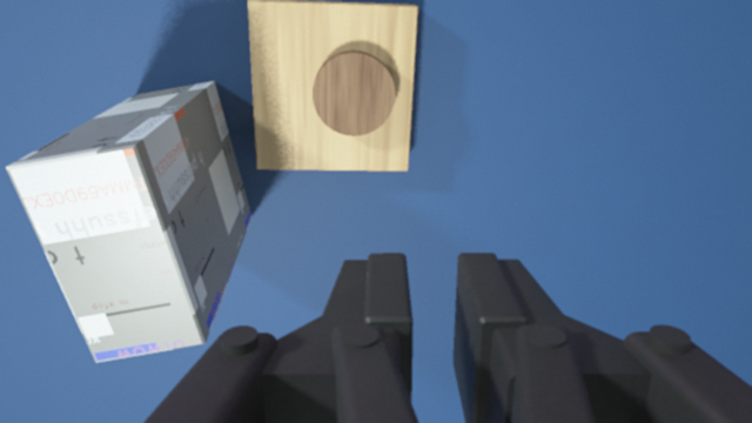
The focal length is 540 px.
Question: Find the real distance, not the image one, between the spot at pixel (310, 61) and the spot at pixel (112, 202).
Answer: roughly 11.0 centimetres

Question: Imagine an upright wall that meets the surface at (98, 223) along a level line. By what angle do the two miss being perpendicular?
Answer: roughly 0°

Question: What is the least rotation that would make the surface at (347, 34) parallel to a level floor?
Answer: roughly 0°

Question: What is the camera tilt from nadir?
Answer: roughly 23°

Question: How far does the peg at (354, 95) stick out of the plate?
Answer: roughly 1.0 centimetres

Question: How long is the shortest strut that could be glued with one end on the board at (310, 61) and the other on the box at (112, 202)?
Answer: roughly 1.3 centimetres

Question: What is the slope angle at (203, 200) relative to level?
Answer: roughly 90°

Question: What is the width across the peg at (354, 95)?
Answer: roughly 3.6 centimetres

